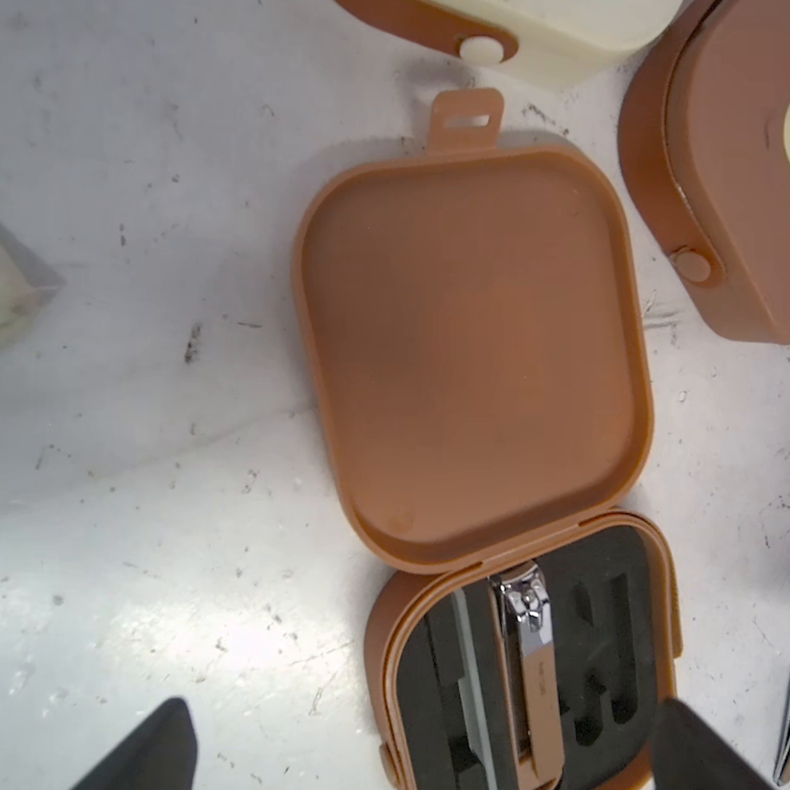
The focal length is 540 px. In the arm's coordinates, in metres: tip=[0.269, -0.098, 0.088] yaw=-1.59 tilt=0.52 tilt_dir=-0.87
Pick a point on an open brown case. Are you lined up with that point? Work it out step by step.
Open brown case: at (471, 351)
Spot straight below the gripper: (335, 571)
Error right in the picture ≈ 0.041 m
Error up in the picture ≈ 0.062 m
Picture right, in the arm's axes = (cos(yaw), sin(yaw)) = (cos(-1.59), sin(-1.59)) = (-0.019, -1.000)
Picture up, in the arm's axes = (-sin(yaw), cos(yaw)) = (1.000, -0.019)
Move = error right × picture right + error up × picture up = 0.041 × (-0.019, -1.000) + 0.062 × (1.000, -0.019) = (0.061, -0.042) m
Target = tip + move = (0.269, -0.098) + (0.061, -0.042) = (0.330, -0.140) m
Length of the move = √(0.061² + (-0.042)²) = 0.074 m
Lined up (within 0.02 m)? 0.074 ≥ 0.02, so no
